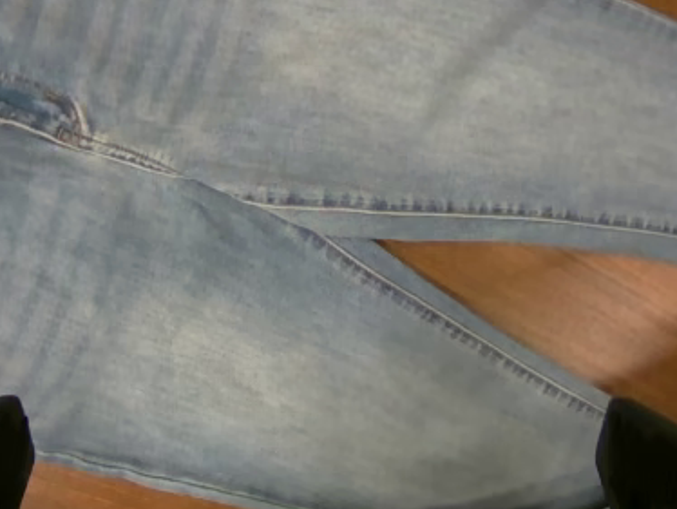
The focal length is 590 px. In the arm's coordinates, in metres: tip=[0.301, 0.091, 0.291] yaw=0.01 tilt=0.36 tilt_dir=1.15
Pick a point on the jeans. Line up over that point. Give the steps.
Jeans: pixel (107, 100)
Where the gripper would land: (249, 209)
Error right in the picture ≈ -0.088 m
Error up in the picture ≈ 0.070 m
Picture right, in the arm's axes = (cos(yaw), sin(yaw)) = (cos(0.01), sin(0.01)) = (1.000, 0.010)
Picture up, in the arm's axes = (-sin(yaw), cos(yaw)) = (-0.010, 1.000)
Move = error right · picture right + error up · picture up = -0.088 · (1.000, 0.010) + 0.070 · (-0.010, 1.000) = (-0.089, 0.069) m
New position = tip + move = (0.301, 0.091) + (-0.089, 0.069) = (0.212, 0.160) m
Distance to move = √((-0.089)² + 0.069²) = 0.113 m
Lined up before the move (within 0.02 m)? 0.113 ≥ 0.02, so no
